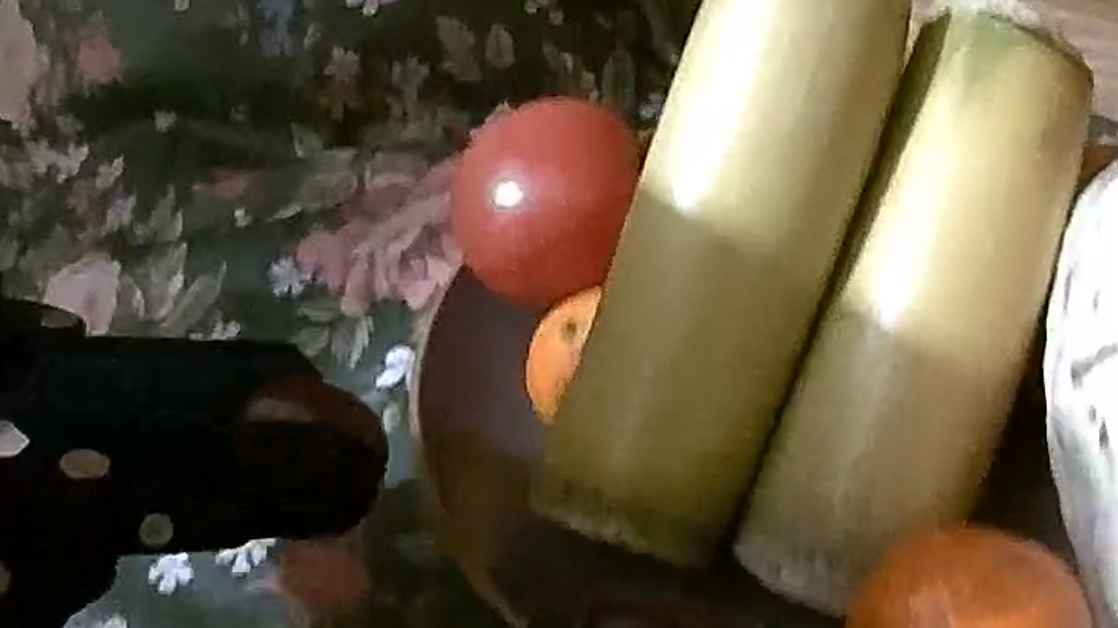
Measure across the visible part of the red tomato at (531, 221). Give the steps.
Real size ≈ 4.6 cm
Edge pixels: (506, 296), (573, 97)
Size in pixels = √((573 − 506)² + (296 − 97)²) = 210 px
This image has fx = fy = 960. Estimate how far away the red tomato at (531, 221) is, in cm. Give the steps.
Depth = focal length × real size / size in pixels = 960 × 4.6 / 210 = 21.0 cm
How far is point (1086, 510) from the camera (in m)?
0.133
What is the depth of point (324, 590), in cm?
18.8
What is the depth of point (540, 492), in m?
0.165
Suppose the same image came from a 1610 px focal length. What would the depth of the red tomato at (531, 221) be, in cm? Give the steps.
Depth = focal length × real size / size in pixels = 1610 × 4.6 / 210 = 35.3 cm
